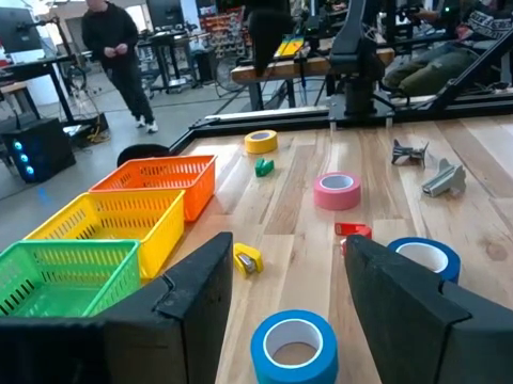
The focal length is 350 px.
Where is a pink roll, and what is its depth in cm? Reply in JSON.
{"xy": [338, 185], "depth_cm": 46.4}
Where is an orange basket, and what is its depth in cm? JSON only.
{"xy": [182, 172], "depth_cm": 53.7}
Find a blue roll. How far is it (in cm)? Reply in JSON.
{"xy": [295, 325], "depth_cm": 26.2}
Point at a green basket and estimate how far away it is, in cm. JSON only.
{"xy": [56, 277], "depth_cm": 37.0}
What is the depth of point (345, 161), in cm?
56.9
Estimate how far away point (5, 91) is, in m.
3.143
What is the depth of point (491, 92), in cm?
70.5
